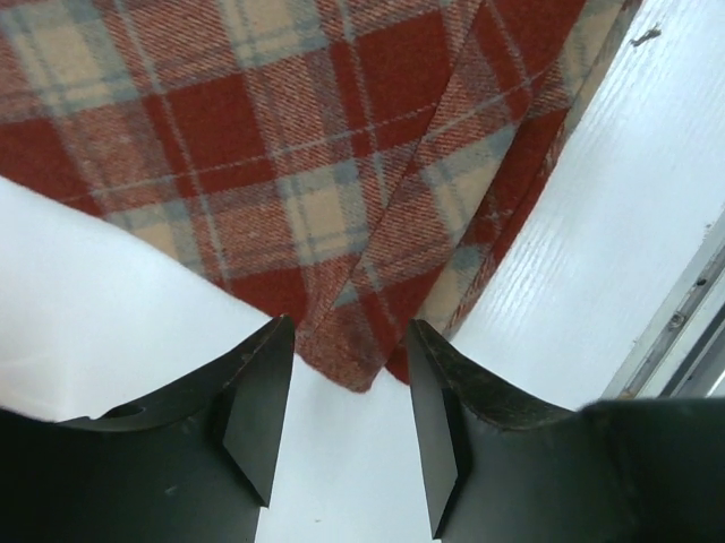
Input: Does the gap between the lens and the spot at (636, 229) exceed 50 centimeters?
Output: No
